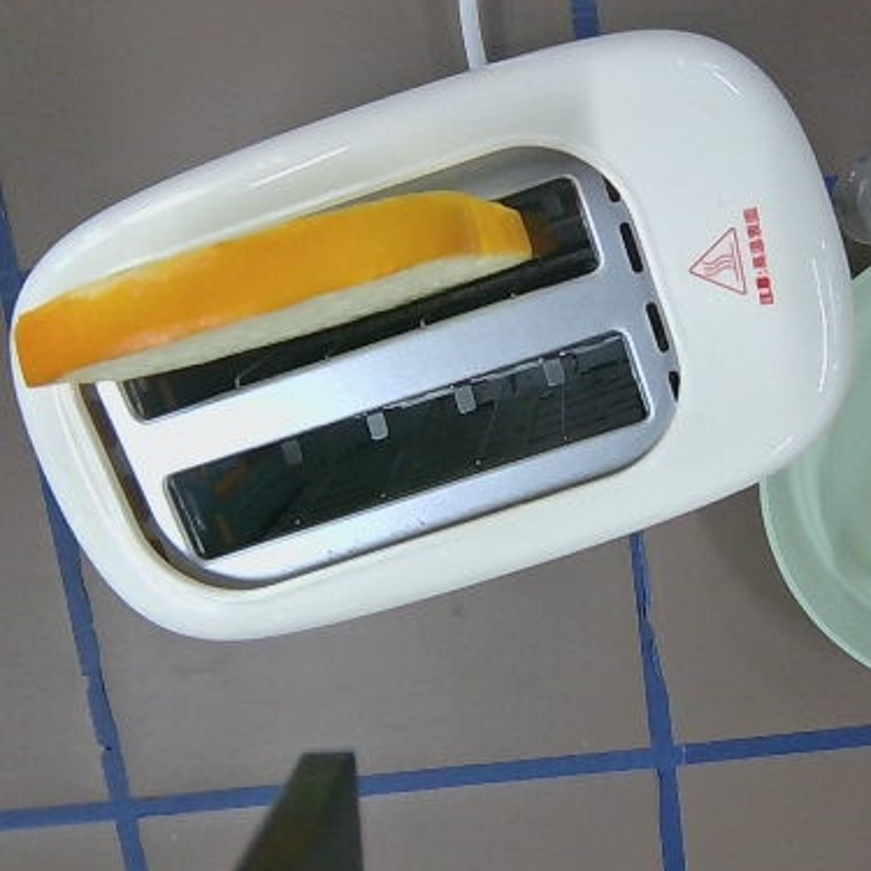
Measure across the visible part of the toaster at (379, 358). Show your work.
True span ≈ 21.7 cm
Opposite edges: (44, 473), (829, 205)
Apparent span = √((829 - 44)² + (473 - 205)²) = 829 px
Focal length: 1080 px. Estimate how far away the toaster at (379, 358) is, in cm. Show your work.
Distance = focal length × true span / apparent span = 1080 × 21.7 / 829 = 28.3 cm
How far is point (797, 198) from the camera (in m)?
0.270
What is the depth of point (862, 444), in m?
0.445
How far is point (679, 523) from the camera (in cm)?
45.6
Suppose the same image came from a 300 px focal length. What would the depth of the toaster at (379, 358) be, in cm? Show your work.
Distance = focal length × true span / apparent span = 300 × 21.7 / 829 = 7.9 cm
